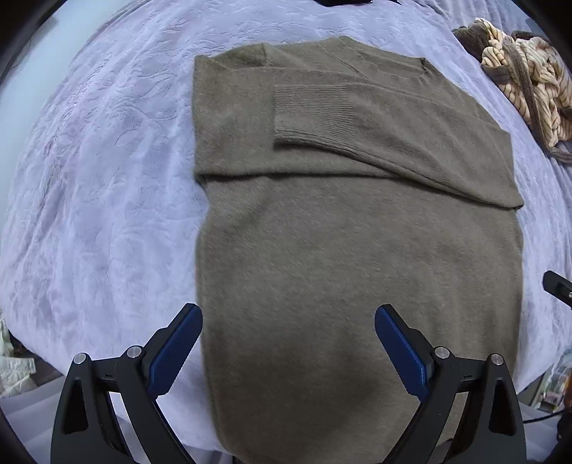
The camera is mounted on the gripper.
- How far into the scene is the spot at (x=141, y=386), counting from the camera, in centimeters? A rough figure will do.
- 4 cm
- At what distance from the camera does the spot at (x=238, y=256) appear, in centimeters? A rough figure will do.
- 16 cm
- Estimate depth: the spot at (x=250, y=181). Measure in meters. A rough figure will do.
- 0.17 m
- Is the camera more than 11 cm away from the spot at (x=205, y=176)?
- yes
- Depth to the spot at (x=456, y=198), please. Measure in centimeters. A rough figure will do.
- 18 cm
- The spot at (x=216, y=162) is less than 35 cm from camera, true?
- yes
